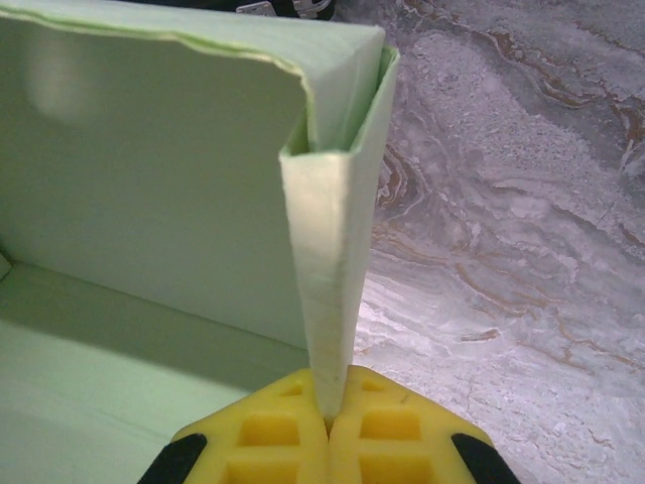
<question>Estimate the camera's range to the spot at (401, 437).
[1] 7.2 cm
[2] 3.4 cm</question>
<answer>[1] 7.2 cm</answer>
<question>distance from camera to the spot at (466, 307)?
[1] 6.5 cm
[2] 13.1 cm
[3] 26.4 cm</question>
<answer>[3] 26.4 cm</answer>
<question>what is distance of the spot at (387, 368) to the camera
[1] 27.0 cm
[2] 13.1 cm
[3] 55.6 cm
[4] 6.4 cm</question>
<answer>[1] 27.0 cm</answer>
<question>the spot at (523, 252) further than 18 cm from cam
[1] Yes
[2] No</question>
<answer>[1] Yes</answer>
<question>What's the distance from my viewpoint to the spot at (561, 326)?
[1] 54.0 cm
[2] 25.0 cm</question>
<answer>[2] 25.0 cm</answer>
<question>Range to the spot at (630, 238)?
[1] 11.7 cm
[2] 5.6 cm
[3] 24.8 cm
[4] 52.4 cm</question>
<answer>[3] 24.8 cm</answer>
